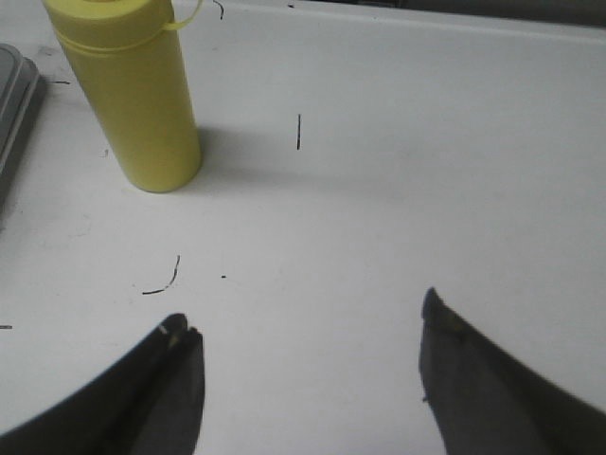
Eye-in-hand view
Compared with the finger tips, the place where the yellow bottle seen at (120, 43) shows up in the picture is higher.
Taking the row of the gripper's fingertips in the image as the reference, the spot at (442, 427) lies below it.
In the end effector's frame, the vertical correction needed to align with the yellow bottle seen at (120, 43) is 69 millimetres up.
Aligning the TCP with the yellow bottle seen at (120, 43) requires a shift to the left.
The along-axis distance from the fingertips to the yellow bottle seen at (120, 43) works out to 153 millimetres.
